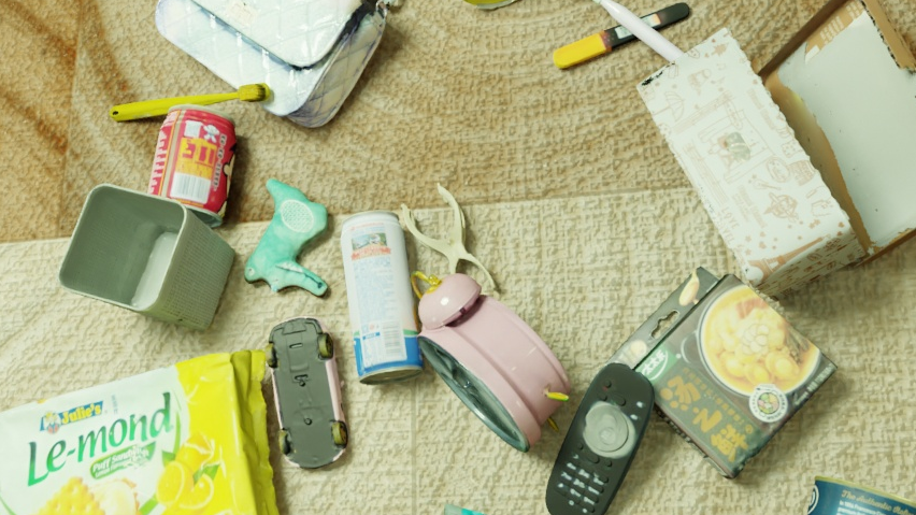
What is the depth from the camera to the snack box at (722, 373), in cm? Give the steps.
Opposite edges: (660, 304), (784, 424)
Actual span across the view ≈ 12.9 cm
Span in pixels = √((784 - 660)² + (424 - 304)²) = 173 px
Focal length ≈ 990 px
Distance = focal length · actual span / span in pixels = 990 · 12.9 / 173 = 73.8 cm
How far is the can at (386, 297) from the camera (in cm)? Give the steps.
Opposite edges: (370, 211), (390, 381)
Actual span across the view ≈ 13.8 cm
Span in pixels = √((390 - 370)² + (381 - 211)²) = 171 px
Distance = focal length · actual span / span in pixels = 990 · 13.8 / 171 = 79.9 cm
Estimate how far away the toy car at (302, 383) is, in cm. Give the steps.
Opposite edges: (295, 317), (319, 468)
Actual span across the view ≈ 12.4 cm
Span in pixels = √((319 - 295)² + (468 - 317)²) = 153 px
Distance = focal length · actual span / span in pixels = 990 · 12.4 / 153 = 80.2 cm
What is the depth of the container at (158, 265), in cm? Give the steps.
Opposite edges: (73, 231), (227, 283)
Actual span across the view ≈ 13.4 cm
Span in pixels = √((227 - 73)² + (283 - 231)²) = 163 px
Distance = focal length · actual span / span in pixels = 990 · 13.4 / 163 = 81.4 cm
